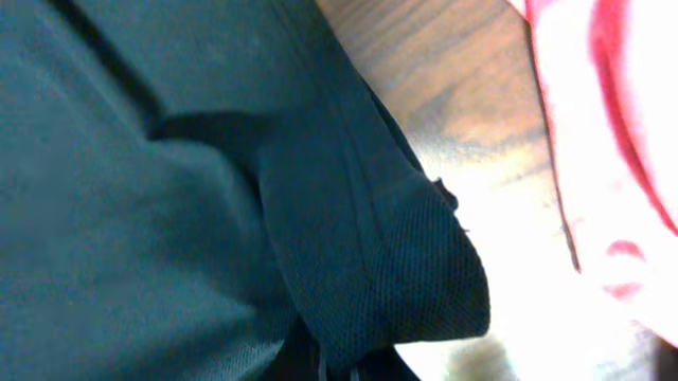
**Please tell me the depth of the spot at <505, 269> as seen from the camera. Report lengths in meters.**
0.180 meters.

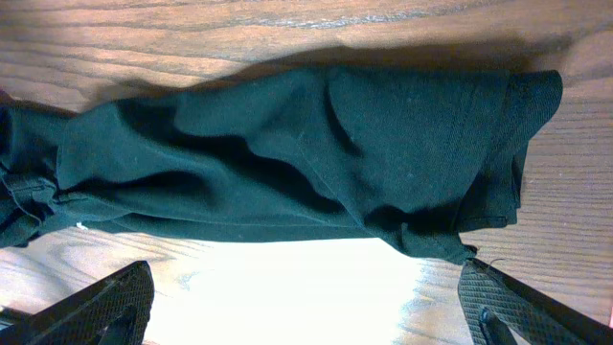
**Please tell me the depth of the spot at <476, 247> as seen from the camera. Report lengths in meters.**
0.234 meters.

